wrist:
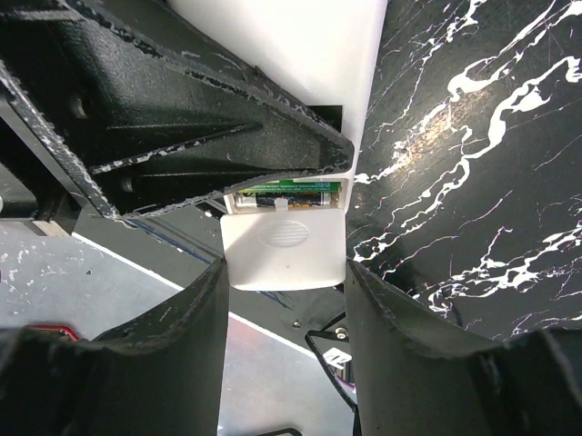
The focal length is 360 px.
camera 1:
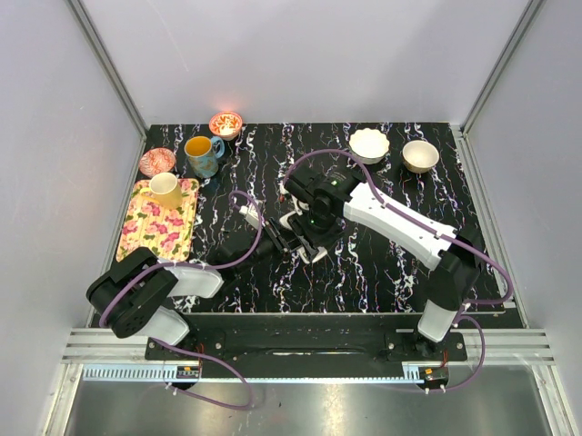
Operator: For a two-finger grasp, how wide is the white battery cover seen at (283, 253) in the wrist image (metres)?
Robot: 0.034 meters or so.
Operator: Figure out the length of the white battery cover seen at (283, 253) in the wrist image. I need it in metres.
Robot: Somewhere around 0.049 meters.
